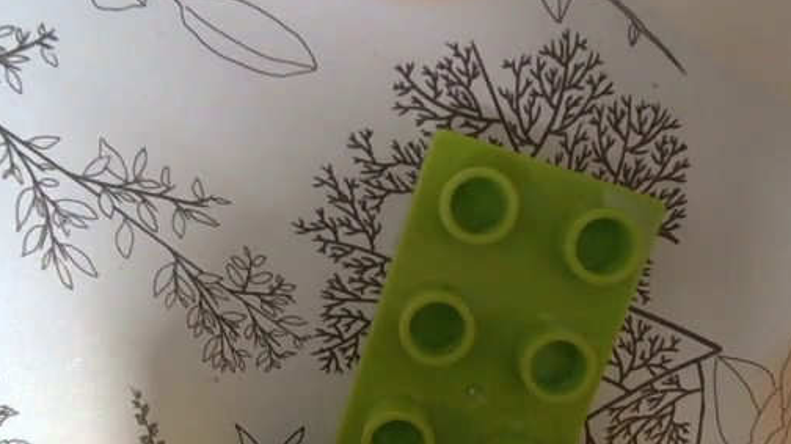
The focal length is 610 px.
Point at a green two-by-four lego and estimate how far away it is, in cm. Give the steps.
Pixel: (488, 367)
Opposite edges: (367, 345), (586, 417)
Apparent span = √((586 - 367)² + (417 - 345)²) = 231 px
True span ≈ 3.1 cm
Depth = focal length · true span / apparent span = 610 · 3.1 / 231 = 8.2 cm
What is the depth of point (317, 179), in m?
0.09
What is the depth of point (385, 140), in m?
0.09
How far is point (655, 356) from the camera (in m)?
0.09
